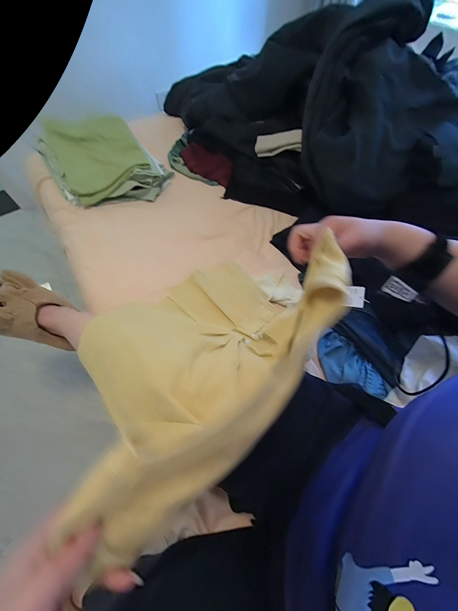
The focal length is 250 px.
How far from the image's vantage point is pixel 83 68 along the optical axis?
136.0cm

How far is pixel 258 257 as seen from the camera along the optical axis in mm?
704

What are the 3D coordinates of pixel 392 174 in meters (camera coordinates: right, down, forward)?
(0.395, -0.317, 0.597)

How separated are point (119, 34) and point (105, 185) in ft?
3.761

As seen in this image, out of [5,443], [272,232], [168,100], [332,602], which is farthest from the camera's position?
[168,100]

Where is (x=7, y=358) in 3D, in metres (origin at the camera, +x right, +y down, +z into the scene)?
(-0.941, 0.224, 1.047)

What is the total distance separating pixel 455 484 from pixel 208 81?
1235 mm

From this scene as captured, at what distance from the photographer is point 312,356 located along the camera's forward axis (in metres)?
0.565

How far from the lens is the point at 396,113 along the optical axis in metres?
0.587

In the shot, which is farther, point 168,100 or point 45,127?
point 168,100

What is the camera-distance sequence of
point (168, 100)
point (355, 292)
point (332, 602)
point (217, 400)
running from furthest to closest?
1. point (168, 100)
2. point (355, 292)
3. point (217, 400)
4. point (332, 602)

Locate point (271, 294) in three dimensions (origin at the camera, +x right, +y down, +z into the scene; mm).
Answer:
(108, -28, 624)

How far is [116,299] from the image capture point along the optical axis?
65.3 cm

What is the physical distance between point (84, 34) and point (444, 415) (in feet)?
6.674

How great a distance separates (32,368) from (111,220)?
710 millimetres

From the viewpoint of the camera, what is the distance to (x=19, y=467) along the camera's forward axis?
0.854m

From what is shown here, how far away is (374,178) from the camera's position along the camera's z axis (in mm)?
598

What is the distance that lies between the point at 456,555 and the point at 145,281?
0.681 metres

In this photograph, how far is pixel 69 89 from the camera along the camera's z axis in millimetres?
1430

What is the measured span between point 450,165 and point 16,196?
2115 millimetres

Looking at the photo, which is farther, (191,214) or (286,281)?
(191,214)

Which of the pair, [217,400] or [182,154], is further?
[182,154]

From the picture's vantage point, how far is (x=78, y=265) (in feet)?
2.339
